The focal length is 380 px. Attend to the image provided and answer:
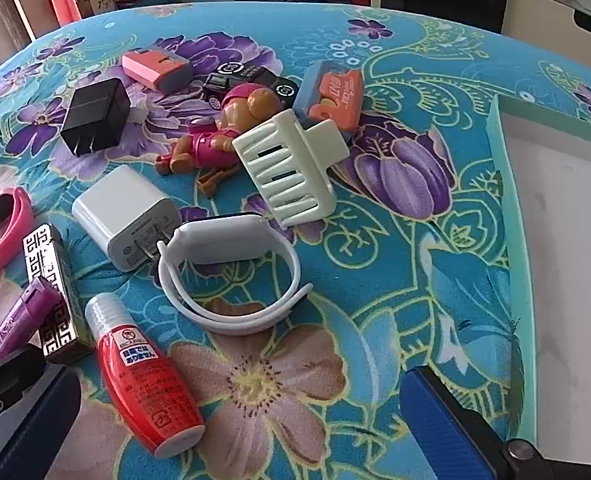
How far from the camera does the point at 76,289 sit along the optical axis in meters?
0.167

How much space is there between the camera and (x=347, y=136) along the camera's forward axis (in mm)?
220

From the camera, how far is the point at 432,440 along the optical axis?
3.48 inches

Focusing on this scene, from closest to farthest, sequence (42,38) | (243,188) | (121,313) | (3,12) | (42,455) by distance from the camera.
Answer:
(42,455), (121,313), (243,188), (42,38), (3,12)

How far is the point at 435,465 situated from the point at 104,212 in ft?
0.556

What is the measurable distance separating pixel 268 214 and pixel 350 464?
0.410ft

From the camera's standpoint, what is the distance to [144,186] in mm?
174

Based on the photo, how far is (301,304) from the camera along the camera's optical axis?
163 millimetres

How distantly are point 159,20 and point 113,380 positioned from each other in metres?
0.413

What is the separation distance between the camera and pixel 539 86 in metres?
0.277

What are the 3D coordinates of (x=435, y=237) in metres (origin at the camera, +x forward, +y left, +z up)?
(0.185, -0.072, 0.002)

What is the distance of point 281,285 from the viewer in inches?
6.65

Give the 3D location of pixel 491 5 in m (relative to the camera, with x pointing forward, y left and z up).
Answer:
(0.938, -0.658, 0.744)

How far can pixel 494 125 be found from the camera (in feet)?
0.679

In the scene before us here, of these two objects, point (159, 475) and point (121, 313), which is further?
point (121, 313)

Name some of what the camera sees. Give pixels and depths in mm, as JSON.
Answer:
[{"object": "red bottle", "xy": [146, 380], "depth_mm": 121}]

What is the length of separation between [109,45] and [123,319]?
0.354 metres
